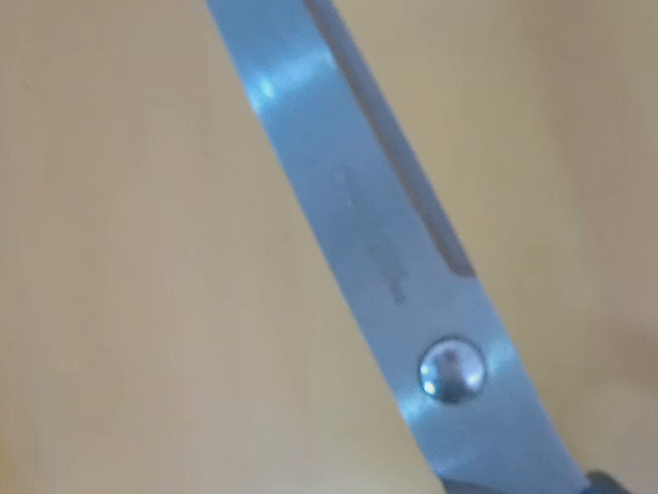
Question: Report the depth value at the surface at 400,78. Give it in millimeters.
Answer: Approx. 108 millimeters.

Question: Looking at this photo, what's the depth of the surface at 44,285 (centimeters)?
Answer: Approx. 12.5 centimeters.

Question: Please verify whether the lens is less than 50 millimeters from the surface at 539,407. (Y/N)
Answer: N.

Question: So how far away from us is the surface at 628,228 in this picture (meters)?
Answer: Approx. 0.100 meters.

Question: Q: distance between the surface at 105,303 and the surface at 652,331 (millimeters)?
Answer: Approx. 93 millimeters.

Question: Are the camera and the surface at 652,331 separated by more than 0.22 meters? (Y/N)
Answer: N.

